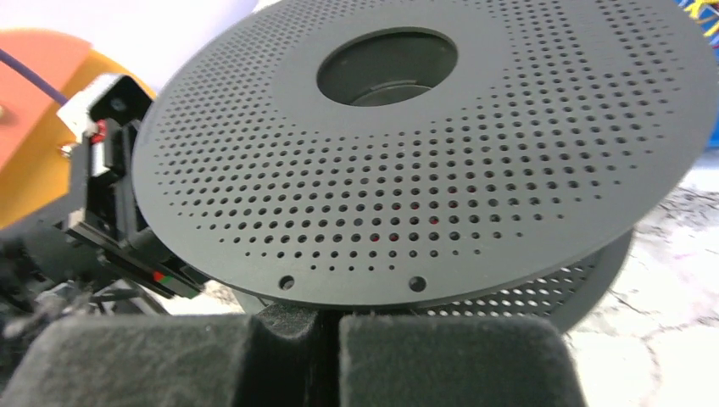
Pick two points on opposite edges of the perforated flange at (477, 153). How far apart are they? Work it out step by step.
Real size ≈ 15.9 cm
Opposite edges: (135, 153), (698, 153)
Size in the image = 698 − 135 = 563 px
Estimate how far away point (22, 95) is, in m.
0.353
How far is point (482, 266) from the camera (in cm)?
7.5
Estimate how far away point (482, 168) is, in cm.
9.0
